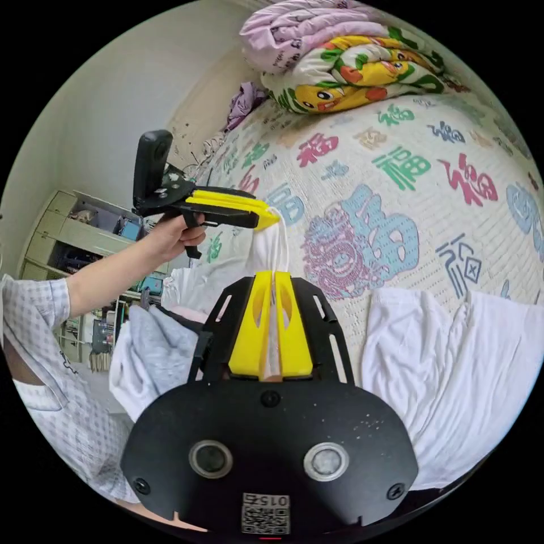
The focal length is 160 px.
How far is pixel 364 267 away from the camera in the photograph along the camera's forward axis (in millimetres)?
190

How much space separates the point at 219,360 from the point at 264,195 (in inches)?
15.58

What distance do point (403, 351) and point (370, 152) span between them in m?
0.32

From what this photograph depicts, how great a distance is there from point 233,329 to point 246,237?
1.139 feet

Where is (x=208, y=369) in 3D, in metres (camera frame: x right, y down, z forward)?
(-0.027, 0.039, 0.057)

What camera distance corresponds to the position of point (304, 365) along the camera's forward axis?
0.197 feet

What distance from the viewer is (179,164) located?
1411 millimetres

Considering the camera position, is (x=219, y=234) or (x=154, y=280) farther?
(x=154, y=280)

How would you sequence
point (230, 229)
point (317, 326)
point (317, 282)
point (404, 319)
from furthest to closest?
point (230, 229), point (317, 282), point (404, 319), point (317, 326)

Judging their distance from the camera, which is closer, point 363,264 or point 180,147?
point 363,264

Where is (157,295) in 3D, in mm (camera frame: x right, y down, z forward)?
(-1932, 307, 2262)

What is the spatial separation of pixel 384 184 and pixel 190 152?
2.03 metres

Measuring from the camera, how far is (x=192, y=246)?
0.22m

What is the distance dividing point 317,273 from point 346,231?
0.253ft

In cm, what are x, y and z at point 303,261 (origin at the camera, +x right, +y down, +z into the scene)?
(4.9, -2.5, 25.6)

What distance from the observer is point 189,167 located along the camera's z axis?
50.58 inches

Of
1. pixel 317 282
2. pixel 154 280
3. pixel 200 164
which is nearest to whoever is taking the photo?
pixel 317 282

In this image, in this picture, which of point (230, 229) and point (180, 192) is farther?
point (230, 229)

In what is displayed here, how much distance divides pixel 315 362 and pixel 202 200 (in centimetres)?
18.2

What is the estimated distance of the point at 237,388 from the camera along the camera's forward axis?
0.154 feet

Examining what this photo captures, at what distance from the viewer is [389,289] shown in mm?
163

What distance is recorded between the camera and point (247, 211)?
0.531 feet

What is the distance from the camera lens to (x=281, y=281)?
109mm
